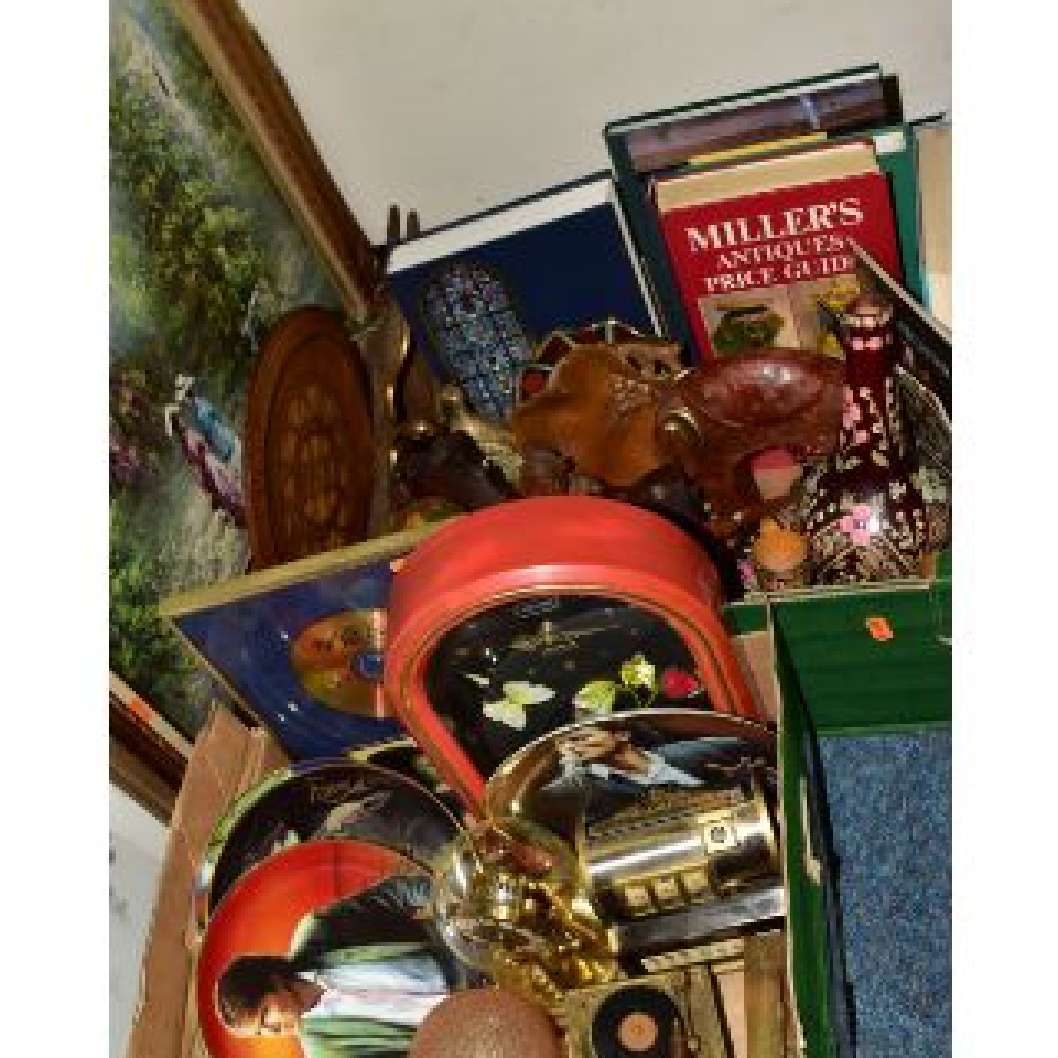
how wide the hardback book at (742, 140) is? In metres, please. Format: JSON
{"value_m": 0.2}
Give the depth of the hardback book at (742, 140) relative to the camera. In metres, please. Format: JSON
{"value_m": 1.7}
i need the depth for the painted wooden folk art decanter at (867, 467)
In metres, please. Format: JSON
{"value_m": 1.6}
